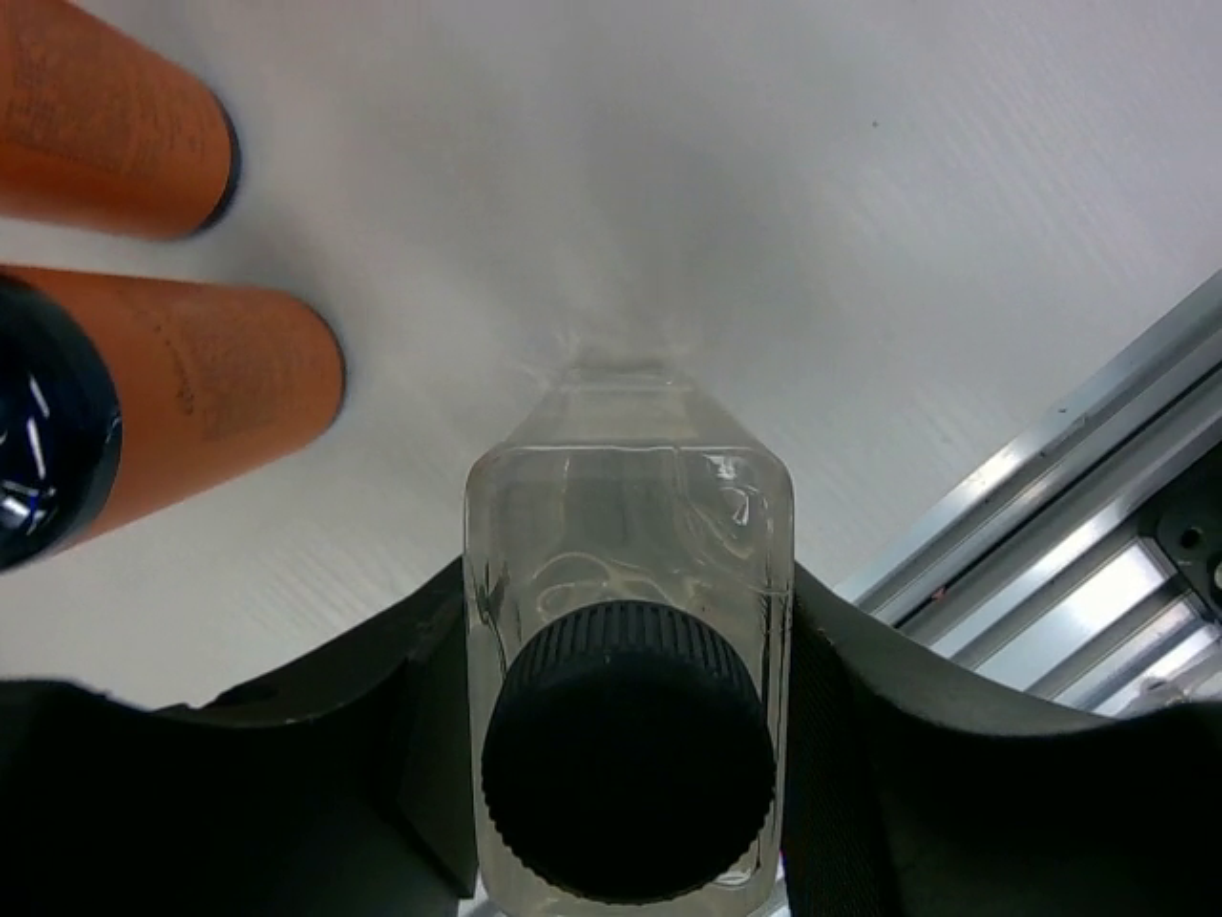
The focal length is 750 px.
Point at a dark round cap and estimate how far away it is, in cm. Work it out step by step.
Position in the image: (631, 763)
Opposite edges: (484, 752), (772, 752)
Apparent size = 772 - 484 = 288 px
True size ≈ 3.3 cm
Depth = focal length * true size / apparent size = 750 * 3.3 / 288 = 8.6 cm
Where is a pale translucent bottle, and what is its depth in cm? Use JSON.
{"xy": [631, 554], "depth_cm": 11.1}
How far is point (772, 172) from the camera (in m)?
0.243
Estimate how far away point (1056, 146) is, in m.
0.243
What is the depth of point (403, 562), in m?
0.266
